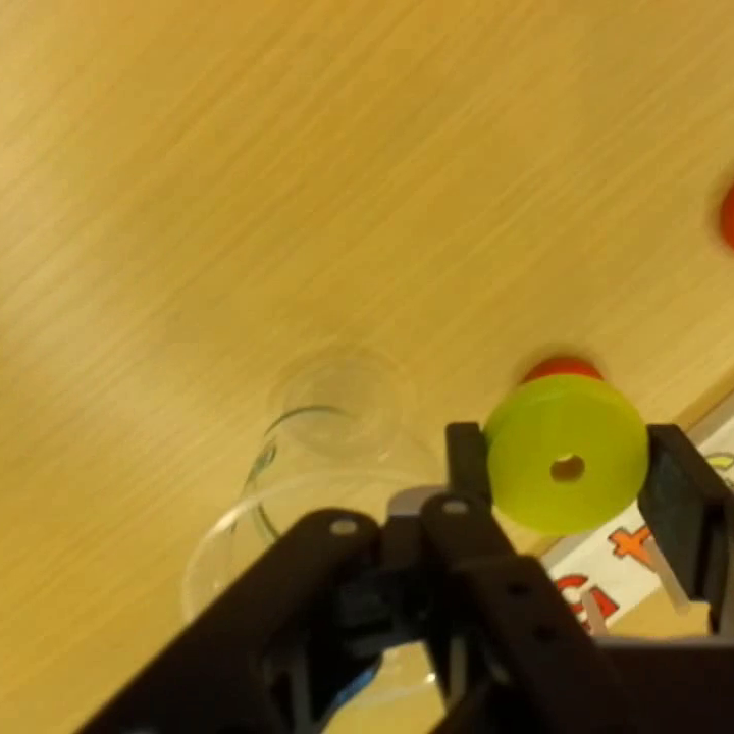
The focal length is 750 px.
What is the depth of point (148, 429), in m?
0.307
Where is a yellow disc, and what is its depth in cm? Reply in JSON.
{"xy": [566, 489], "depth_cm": 16.3}
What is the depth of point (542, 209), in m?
0.280
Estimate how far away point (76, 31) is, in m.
0.233
